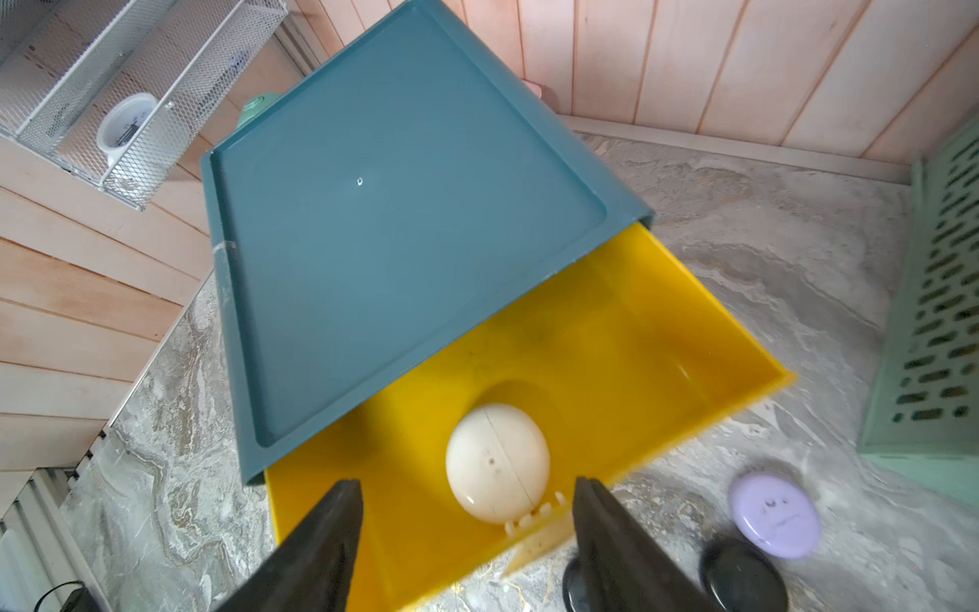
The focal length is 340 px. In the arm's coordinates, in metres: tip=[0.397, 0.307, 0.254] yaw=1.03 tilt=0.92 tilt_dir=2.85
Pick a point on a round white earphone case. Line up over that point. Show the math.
Round white earphone case: at (496, 461)
Where the gripper would land: (507, 487)
Offset right in the image ≈ -0.004 m
Offset up in the image ≈ 0.009 m
Image right, in the arm's axes = (cos(yaw), sin(yaw)) = (cos(1.03), sin(1.03)) = (0.515, 0.857)
Image up, in the arm's axes = (-sin(yaw), cos(yaw)) = (-0.857, 0.515)
Move = offset right × image right + offset up × image up = -0.004 × (0.515, 0.857) + 0.009 × (-0.857, 0.515) = (-0.010, 0.001) m
Goal = tip + move = (0.397, 0.307) + (-0.010, 0.001) = (0.387, 0.308) m
Distance to move = √((-0.010)² + 0.001²) = 0.010 m
Lined up before moving (within 0.02 m)? 0.010 < 0.02, so yes
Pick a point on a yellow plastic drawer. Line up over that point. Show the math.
Yellow plastic drawer: at (635, 345)
Where the gripper would land: (507, 487)
Offset right in the image ≈ 0.058 m
Offset up in the image ≈ 0.056 m
Image right, in the arm's axes = (cos(yaw), sin(yaw)) = (cos(1.03), sin(1.03)) = (0.515, 0.857)
Image up, in the arm's axes = (-sin(yaw), cos(yaw)) = (-0.857, 0.515)
Move = offset right × image right + offset up × image up = 0.058 × (0.515, 0.857) + 0.056 × (-0.857, 0.515) = (-0.018, 0.079) m
Goal = tip + move = (0.397, 0.307) + (-0.018, 0.079) = (0.379, 0.386) m
Distance to move = √((-0.018)² + 0.079²) = 0.081 m
Lined up before moving (within 0.02 m)? 0.081 ≥ 0.02, so no
